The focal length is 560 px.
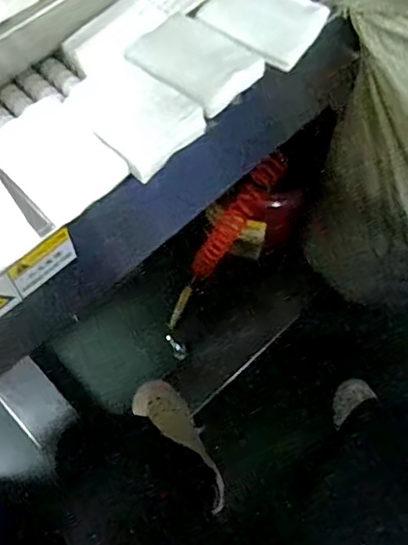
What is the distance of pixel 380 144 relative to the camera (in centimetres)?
70.2

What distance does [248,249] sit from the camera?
4.128ft

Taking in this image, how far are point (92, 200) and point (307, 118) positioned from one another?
728 millimetres

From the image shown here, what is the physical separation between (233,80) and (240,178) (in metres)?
0.705

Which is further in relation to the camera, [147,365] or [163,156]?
[147,365]

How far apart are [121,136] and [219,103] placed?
0.089 metres

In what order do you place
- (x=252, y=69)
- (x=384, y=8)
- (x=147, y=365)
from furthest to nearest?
1. (x=147, y=365)
2. (x=384, y=8)
3. (x=252, y=69)

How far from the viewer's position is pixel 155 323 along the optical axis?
1300 millimetres

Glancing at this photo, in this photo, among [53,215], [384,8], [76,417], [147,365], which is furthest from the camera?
[147,365]

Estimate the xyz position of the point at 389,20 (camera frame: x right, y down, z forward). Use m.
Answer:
(0.174, -0.237, 0.573)

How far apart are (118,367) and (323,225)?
1.737 feet

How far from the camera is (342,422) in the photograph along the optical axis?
45.84 inches

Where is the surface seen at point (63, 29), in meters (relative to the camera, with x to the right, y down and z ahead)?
(-0.151, -0.256, 0.607)

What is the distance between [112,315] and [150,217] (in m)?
0.233

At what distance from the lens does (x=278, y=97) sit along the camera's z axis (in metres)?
1.088

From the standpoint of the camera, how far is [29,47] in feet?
1.992

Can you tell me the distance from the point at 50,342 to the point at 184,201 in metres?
0.418

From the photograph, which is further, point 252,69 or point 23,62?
point 23,62

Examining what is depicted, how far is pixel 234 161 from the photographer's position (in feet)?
3.864

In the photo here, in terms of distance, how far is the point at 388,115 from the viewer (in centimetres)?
65.0

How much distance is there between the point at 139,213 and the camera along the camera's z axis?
1.230 m

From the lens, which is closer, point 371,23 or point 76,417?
point 371,23

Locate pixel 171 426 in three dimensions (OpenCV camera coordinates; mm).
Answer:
(-63, 295, 1050)
